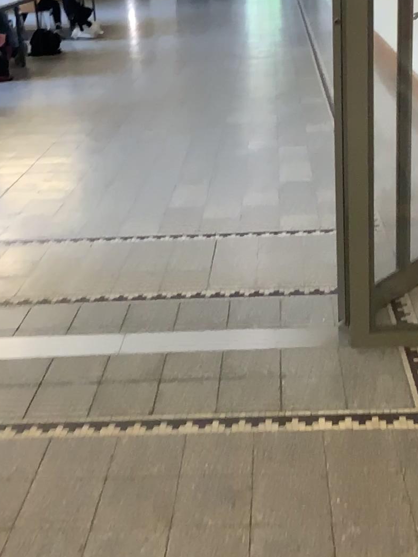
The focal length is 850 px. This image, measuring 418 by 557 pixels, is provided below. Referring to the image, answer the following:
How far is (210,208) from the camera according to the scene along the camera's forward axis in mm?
4406

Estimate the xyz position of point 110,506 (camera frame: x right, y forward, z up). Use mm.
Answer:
(-252, 2273, -586)

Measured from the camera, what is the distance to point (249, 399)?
2695 millimetres

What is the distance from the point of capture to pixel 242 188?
463cm

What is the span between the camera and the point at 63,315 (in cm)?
338

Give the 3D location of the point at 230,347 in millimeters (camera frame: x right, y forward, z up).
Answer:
(75, 3016, -240)

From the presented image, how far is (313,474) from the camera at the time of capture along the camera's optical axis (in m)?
2.33

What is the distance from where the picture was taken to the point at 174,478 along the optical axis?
2361 millimetres

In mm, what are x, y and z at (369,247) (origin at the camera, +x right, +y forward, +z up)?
(549, 2888, 104)

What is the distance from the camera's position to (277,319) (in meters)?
3.20

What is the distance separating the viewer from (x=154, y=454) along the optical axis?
2464 millimetres

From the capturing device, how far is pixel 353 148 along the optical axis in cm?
270
